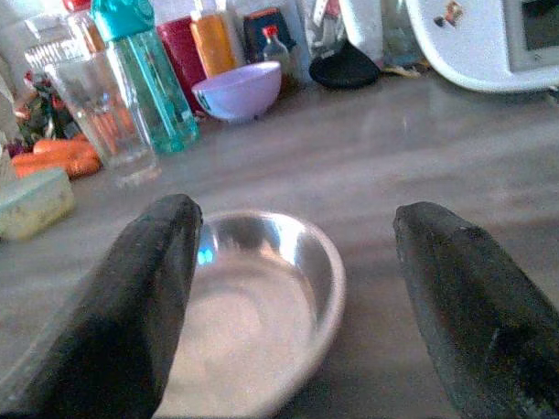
The spot at pixel (185, 78) vs the spot at pixel (195, 396), which is nearer the lens?

the spot at pixel (195, 396)

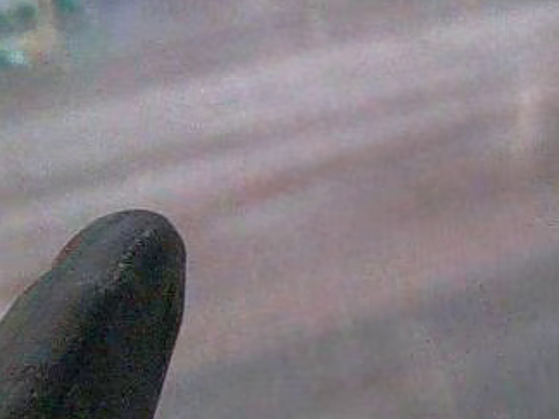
The spot at pixel (516, 252) vs the spot at pixel (45, 80), which is nearer the lens?

the spot at pixel (516, 252)

